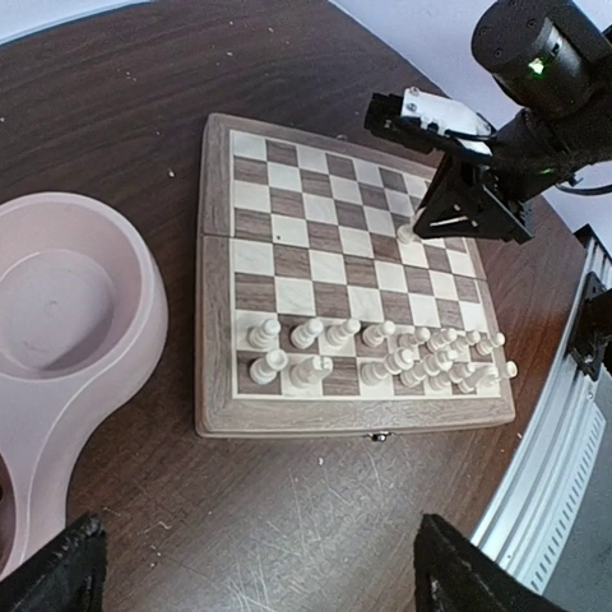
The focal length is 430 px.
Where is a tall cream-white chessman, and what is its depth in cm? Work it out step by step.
Location: (264, 370)
Edges: (254, 381), (283, 351)
Span in pixels = sqrt((283 - 254)^2 + (381 - 351)^2) = 42 px
Real span: about 2.8 cm
Distance = focal length * real span / span in pixels = 430 * 2.8 / 42 = 28.7 cm
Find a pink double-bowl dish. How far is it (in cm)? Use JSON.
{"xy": [7, 351], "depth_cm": 25.0}
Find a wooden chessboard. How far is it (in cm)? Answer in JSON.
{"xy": [304, 211], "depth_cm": 35.3}
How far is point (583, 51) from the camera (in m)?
0.156
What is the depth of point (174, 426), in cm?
27.7
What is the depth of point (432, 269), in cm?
37.5
